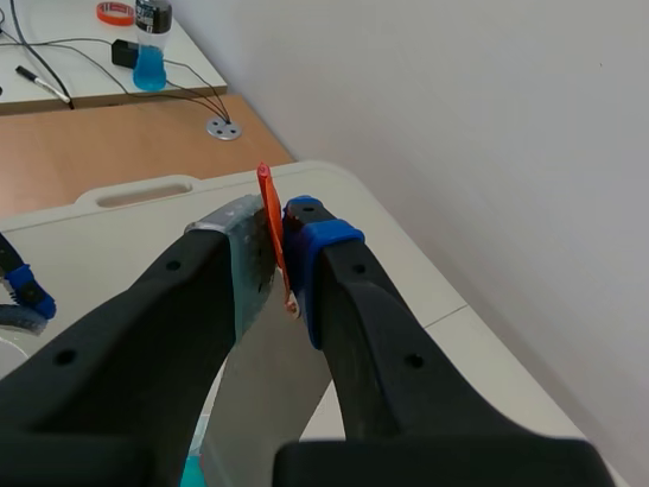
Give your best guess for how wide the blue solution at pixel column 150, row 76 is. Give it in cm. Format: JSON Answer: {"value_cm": 6}
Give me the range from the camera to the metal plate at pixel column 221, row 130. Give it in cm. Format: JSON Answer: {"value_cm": 96}
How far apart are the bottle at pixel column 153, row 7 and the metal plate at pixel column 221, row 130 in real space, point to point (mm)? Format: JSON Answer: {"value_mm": 258}
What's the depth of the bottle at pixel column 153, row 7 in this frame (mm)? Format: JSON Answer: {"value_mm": 856}
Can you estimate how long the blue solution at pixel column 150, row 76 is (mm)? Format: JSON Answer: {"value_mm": 91}
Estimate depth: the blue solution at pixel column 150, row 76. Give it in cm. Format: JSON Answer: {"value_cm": 96}
